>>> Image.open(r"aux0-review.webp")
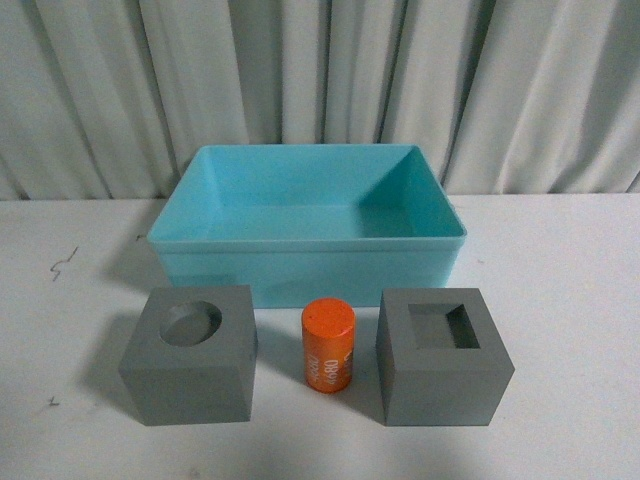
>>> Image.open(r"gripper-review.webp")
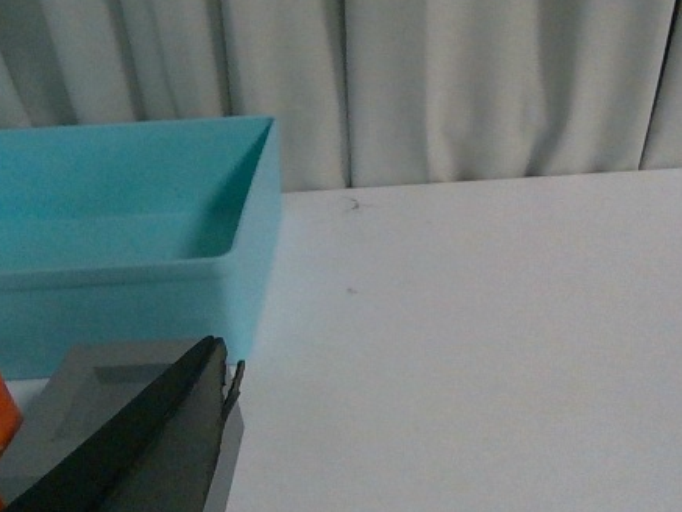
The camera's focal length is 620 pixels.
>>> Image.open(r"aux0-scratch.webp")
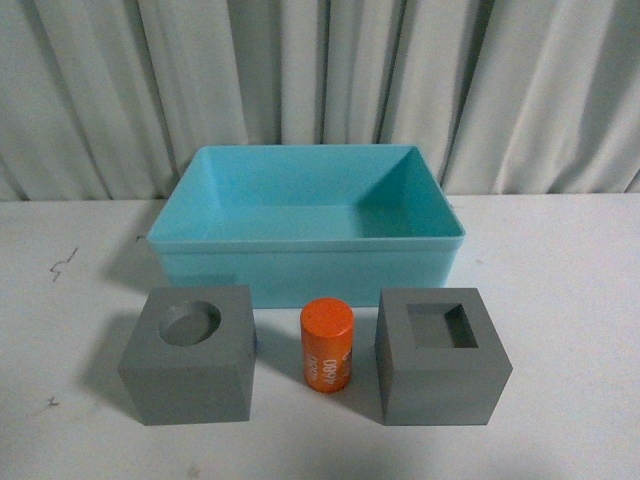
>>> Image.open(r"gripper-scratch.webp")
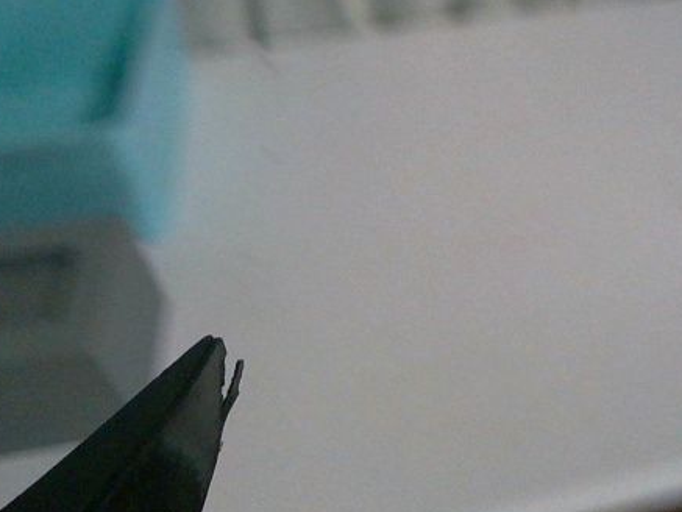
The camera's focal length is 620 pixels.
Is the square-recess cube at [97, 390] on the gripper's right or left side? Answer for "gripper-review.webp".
Left.
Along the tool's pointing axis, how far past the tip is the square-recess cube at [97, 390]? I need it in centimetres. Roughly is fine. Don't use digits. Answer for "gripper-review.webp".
Seventeen centimetres.
